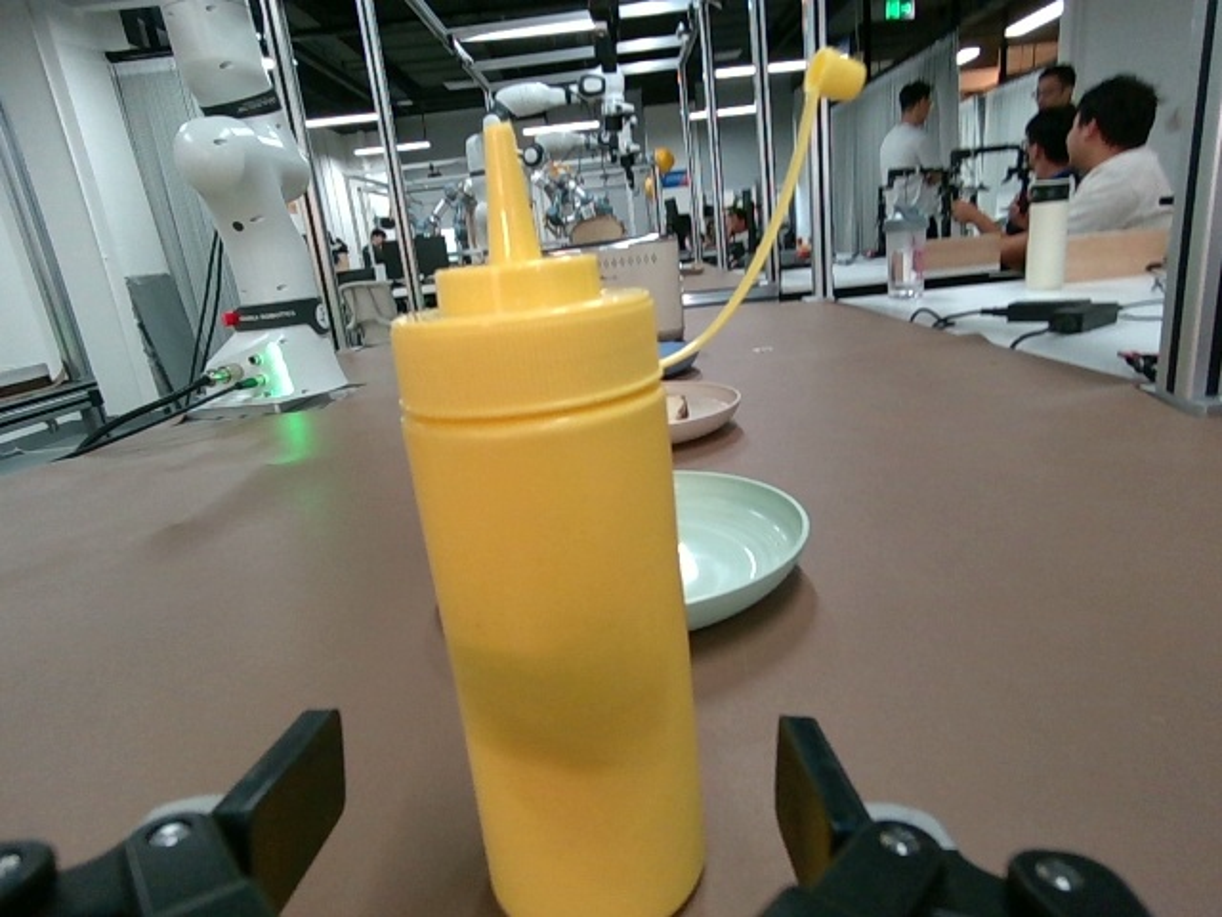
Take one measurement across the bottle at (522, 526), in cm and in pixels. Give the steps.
Physical size ≈ 5.7 cm
Endpoints: (426, 538), (675, 508)
Size in pixels = √((675 − 426)² + (538 − 508)²) = 251 px
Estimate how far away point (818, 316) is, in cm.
141.9
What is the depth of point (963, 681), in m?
0.285
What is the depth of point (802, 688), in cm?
29.1
